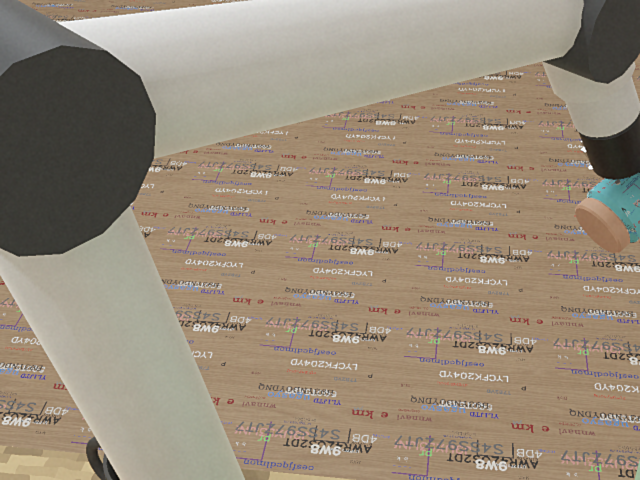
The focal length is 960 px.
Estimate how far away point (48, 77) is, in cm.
36.5
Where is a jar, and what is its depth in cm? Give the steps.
Pixel: (612, 213)
Edges: (607, 179), (607, 250)
Size in pixels = 250 - 179 = 71 px
Physical size ≈ 6.8 cm
Distance from the camera = focal length · physical size / size in pixels = 960 · 6.8 / 71 = 91.9 cm
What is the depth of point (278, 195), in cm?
276.7
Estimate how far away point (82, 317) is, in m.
0.457
